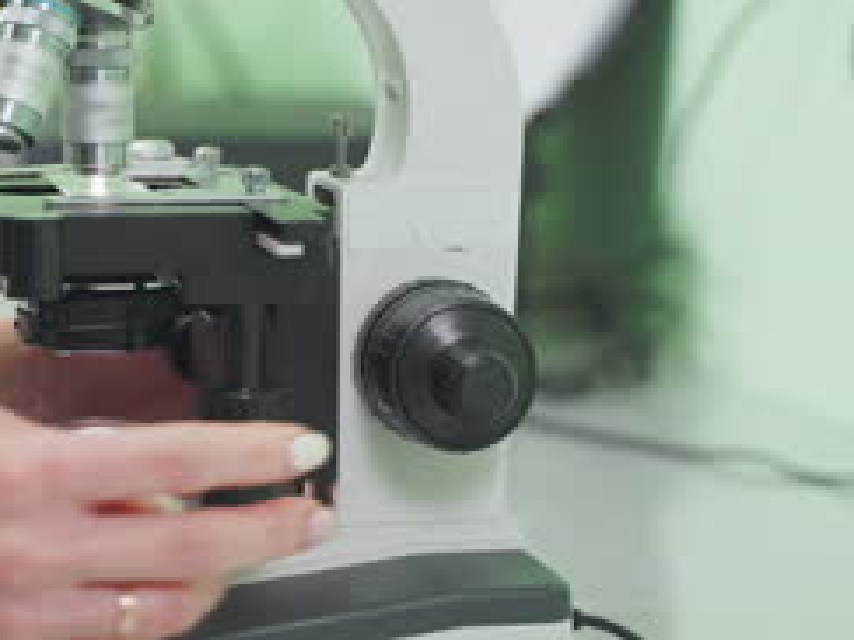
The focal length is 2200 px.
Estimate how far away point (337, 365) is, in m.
0.560
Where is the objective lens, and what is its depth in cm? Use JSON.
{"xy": [26, 68], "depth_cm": 53.1}
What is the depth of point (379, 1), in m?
0.566
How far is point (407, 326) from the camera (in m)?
0.542
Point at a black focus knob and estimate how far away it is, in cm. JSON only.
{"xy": [446, 365], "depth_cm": 53.0}
